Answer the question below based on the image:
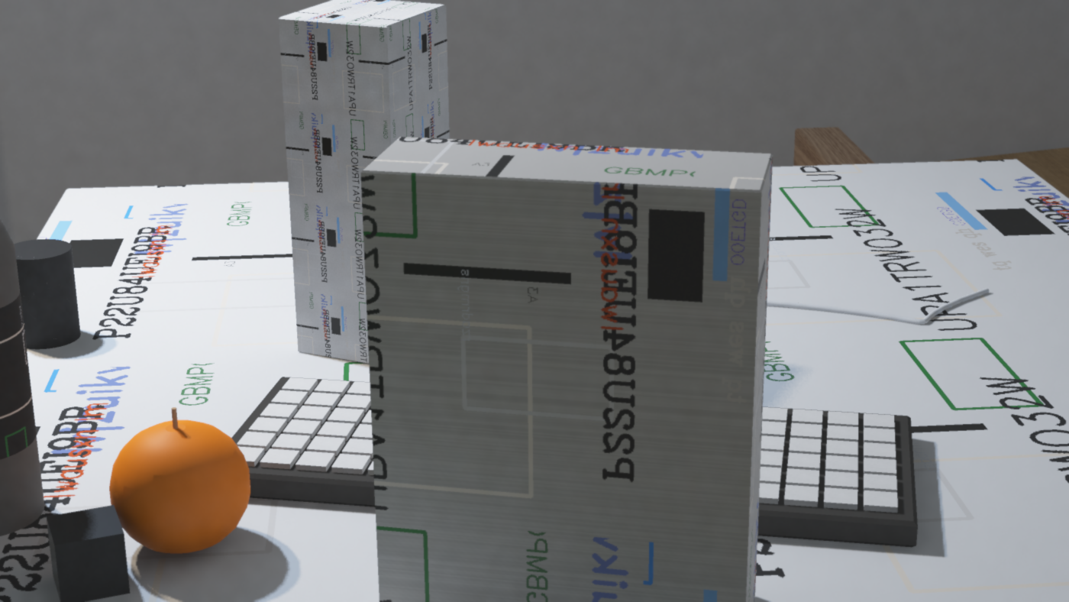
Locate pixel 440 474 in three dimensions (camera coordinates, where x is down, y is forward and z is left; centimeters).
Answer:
(7.4, 73.8, 4.0)

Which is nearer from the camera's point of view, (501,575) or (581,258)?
(581,258)

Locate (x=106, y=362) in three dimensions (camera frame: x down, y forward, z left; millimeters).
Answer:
(38, 1063, 262)

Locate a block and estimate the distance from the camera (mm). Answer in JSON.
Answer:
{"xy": [88, 555], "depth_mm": 782}

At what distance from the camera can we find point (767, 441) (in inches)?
35.66

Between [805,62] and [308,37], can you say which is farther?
[805,62]

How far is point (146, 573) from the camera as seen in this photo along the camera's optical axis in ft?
2.67

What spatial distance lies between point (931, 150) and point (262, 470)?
4187 millimetres

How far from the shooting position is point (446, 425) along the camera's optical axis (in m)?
0.73

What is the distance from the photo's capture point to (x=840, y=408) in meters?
0.99

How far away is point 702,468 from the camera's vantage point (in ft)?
2.33

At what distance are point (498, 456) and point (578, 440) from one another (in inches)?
1.41

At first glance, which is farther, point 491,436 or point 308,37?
point 308,37

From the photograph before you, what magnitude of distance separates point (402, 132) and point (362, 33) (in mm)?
63

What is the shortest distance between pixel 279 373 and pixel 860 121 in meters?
3.88

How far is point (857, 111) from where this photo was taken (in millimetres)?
4731

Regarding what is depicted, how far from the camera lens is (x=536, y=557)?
742 mm

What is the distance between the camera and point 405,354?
0.72m

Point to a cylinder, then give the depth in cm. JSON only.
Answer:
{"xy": [47, 292], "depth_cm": 107.4}
